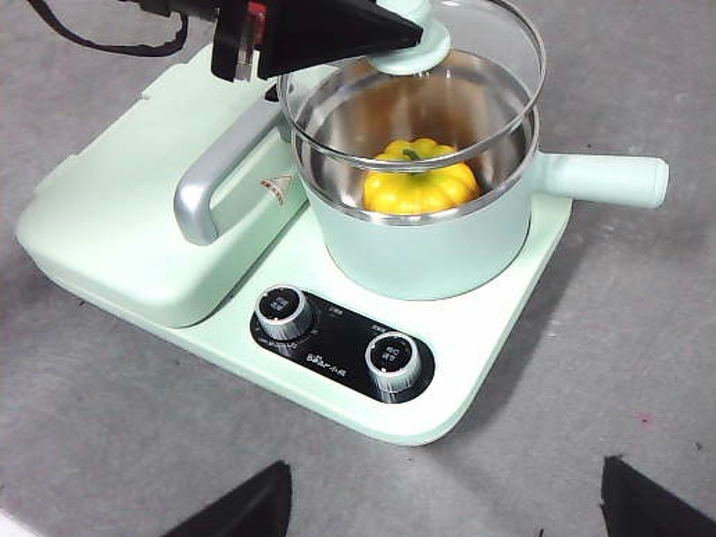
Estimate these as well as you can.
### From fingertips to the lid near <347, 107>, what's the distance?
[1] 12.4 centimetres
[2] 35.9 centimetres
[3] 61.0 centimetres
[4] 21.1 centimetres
2

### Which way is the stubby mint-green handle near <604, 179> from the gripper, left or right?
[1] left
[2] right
2

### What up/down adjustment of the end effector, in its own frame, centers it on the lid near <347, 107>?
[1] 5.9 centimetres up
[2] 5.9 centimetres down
1

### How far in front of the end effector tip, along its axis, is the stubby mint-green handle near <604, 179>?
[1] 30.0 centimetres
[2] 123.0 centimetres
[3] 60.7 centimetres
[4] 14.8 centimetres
1

